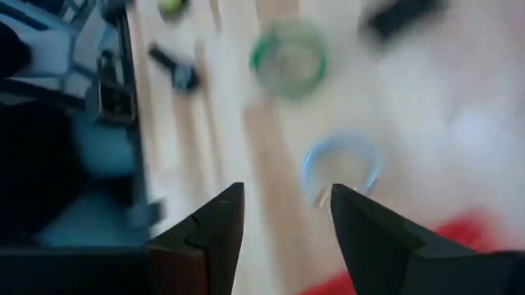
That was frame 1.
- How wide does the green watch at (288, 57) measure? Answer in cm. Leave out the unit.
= 7.9
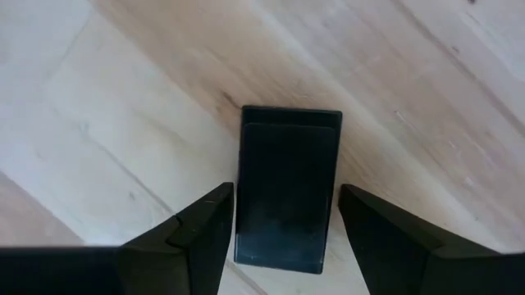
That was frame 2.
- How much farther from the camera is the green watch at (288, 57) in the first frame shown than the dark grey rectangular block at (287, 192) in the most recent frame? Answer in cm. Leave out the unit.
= 16.7
